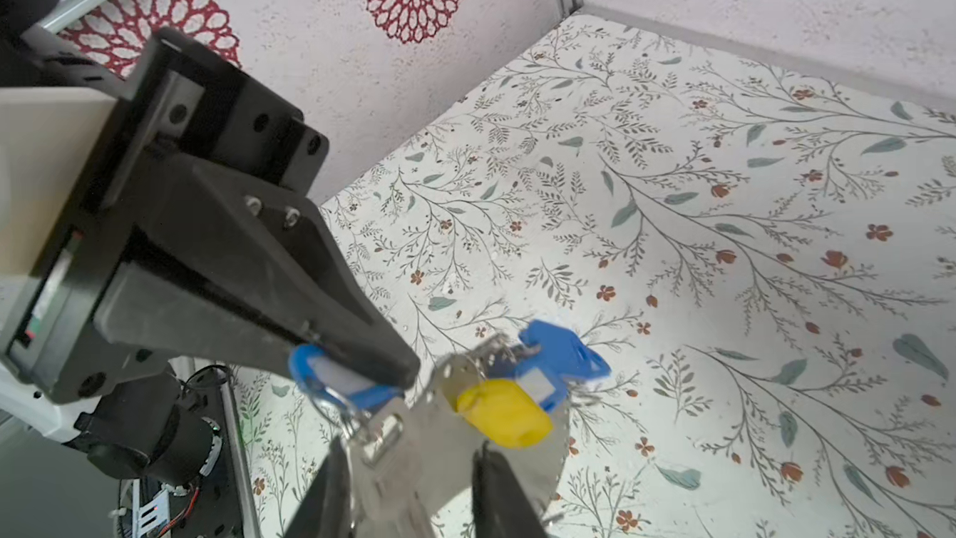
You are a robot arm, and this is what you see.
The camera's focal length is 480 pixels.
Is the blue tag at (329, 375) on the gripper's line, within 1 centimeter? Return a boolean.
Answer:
false
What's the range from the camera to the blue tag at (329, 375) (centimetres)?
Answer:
12.0
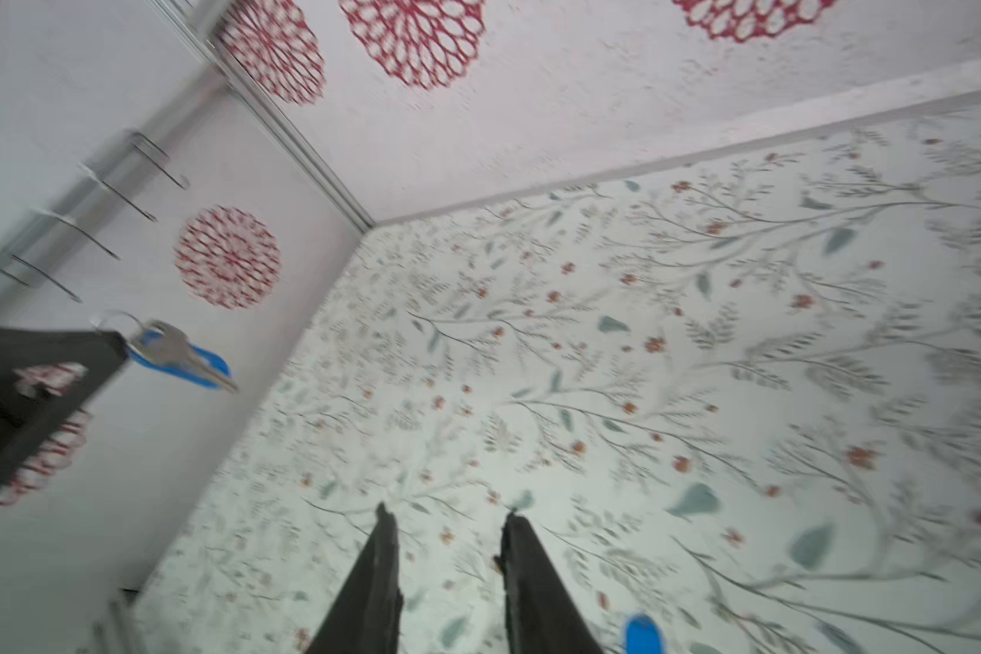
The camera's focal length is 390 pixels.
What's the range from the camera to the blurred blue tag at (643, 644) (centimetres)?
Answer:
24.3
